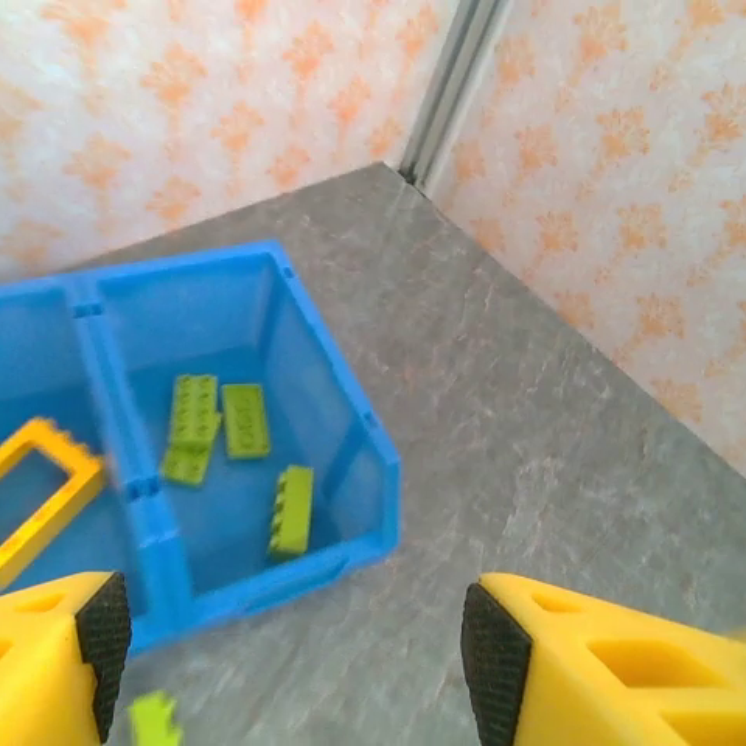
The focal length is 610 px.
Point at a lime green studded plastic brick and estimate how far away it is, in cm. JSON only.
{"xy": [249, 442], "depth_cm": 47.5}
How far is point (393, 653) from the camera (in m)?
0.416
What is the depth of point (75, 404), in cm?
48.2
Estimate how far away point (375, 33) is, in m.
0.601
